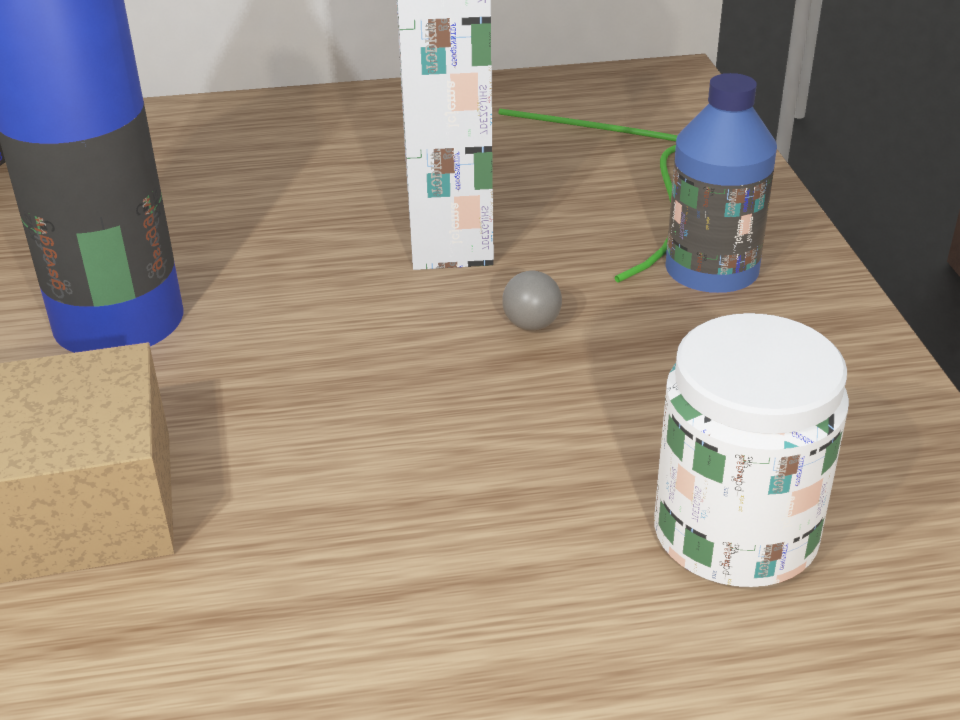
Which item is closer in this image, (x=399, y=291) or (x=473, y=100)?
(x=473, y=100)

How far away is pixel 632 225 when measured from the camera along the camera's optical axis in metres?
0.94

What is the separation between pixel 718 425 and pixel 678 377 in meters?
0.03

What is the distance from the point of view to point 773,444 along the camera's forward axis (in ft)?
1.91

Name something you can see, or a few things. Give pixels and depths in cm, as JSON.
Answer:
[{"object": "jar", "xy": [749, 448], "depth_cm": 58.5}, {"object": "ball", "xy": [532, 300], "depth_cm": 80.7}]

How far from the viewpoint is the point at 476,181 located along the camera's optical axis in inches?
33.71

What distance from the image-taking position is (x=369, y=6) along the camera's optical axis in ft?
3.67

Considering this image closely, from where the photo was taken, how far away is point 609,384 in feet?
2.58

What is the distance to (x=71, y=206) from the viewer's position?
750mm

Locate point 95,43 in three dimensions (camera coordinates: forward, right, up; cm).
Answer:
(70.4, -21.8, 17.9)

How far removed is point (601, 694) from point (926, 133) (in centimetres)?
241.0

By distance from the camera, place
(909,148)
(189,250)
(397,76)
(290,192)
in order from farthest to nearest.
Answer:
1. (909,148)
2. (397,76)
3. (290,192)
4. (189,250)

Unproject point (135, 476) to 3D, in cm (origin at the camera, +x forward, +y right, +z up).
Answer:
(63.5, -17.6, -5.9)

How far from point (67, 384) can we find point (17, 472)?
0.07 metres

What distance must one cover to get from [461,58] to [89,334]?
30.0 cm

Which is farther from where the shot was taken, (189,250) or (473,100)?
(189,250)

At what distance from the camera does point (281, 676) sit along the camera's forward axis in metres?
0.60

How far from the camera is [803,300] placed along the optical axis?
2.812 ft
